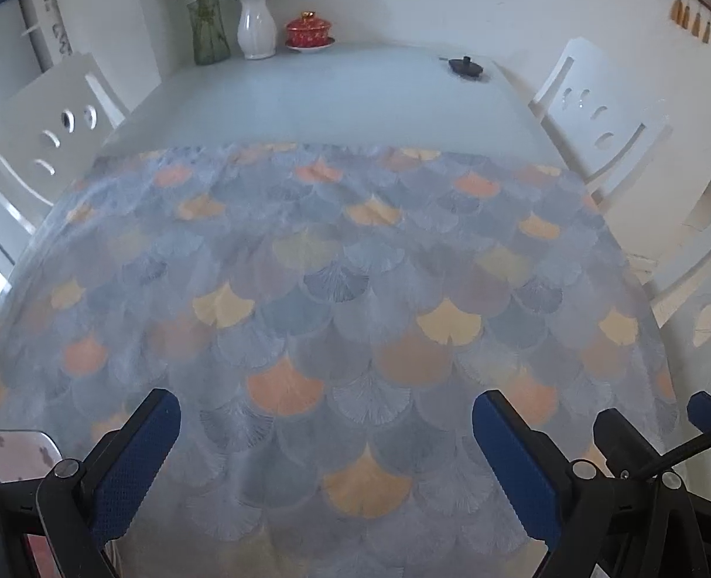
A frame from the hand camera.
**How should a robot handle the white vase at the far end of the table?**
Grip it gently around the body and keep it upright, as it could tip over or break.

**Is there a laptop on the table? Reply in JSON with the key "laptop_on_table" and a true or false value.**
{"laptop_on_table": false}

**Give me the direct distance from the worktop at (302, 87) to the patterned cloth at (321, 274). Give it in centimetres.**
43.5

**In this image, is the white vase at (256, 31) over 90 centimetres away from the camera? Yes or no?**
No

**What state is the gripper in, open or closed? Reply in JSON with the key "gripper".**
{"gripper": "open"}

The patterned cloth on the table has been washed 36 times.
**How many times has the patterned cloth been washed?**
36 times

